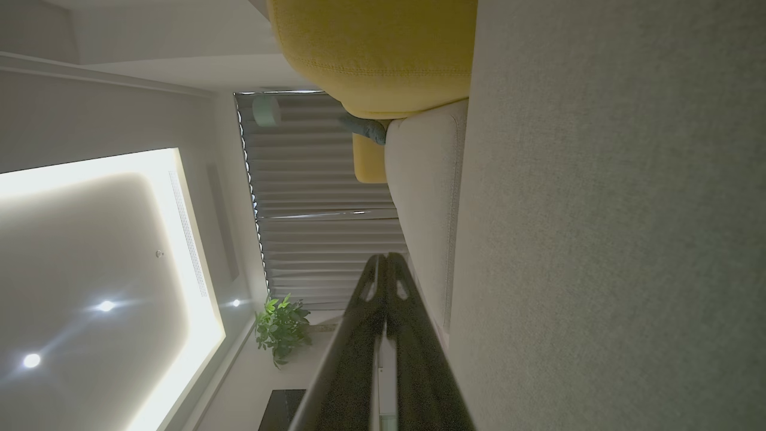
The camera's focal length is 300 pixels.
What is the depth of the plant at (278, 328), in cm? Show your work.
True span ≈ 72.5 cm
Opposite edges: (258, 346), (302, 309)
Apparent span = √((302 − 258)² + (346 − 309)²) = 57 px
Depth = focal length × true span / apparent span = 300 × 72.5 / 57 = 381.6 cm
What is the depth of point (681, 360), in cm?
11.5
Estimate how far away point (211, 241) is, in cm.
346.8
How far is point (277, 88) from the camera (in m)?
3.320
